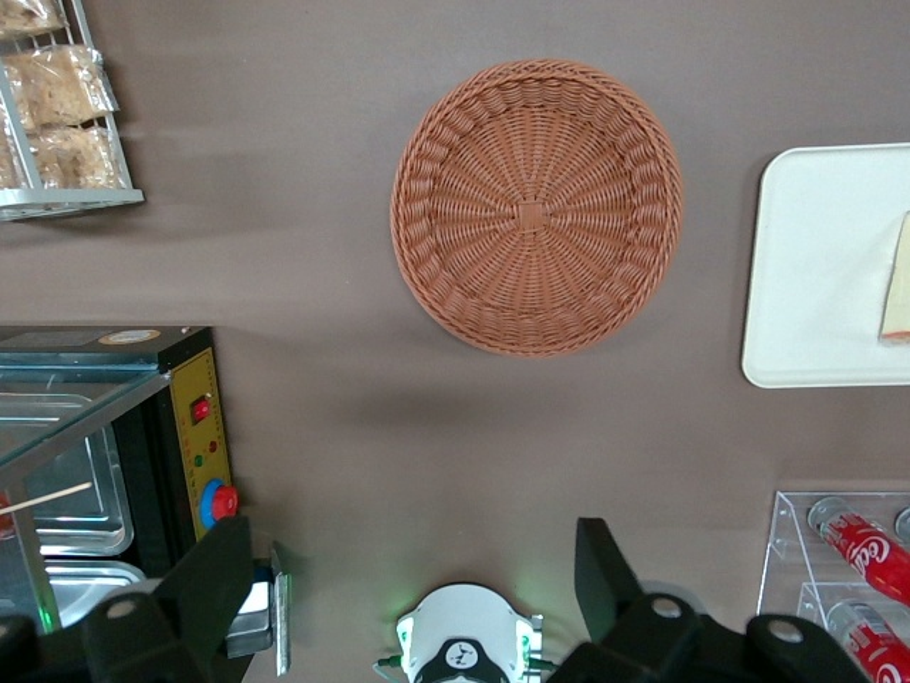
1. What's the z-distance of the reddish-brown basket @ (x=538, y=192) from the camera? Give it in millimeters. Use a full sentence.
Measured from the camera, the reddish-brown basket @ (x=538, y=192) is 590 millimeters away.
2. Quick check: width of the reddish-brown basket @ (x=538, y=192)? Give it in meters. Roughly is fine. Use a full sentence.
For the reddish-brown basket @ (x=538, y=192), the width is 0.29 meters.
